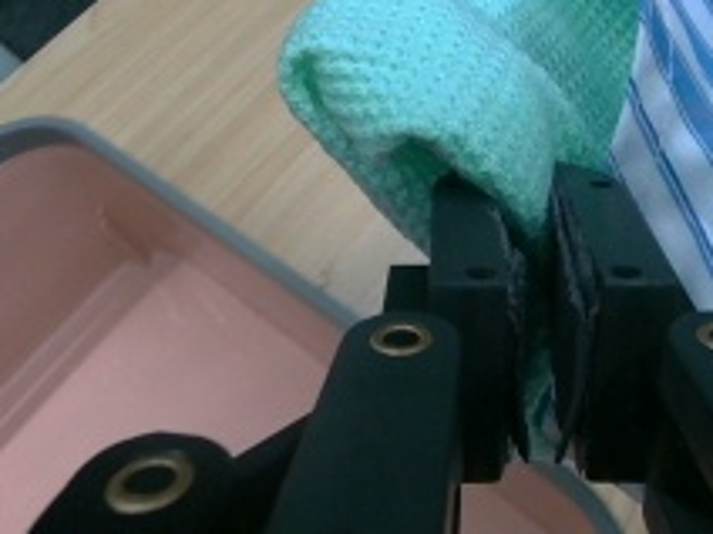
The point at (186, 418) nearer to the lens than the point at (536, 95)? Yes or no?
no

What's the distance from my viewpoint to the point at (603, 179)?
4.0 inches

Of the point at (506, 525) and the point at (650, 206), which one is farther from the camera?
the point at (506, 525)

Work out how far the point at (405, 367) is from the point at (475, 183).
1.5 inches

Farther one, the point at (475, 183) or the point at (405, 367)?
the point at (475, 183)

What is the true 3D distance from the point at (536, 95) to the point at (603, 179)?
0.6 inches

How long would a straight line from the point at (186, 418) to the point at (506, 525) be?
5.3 inches

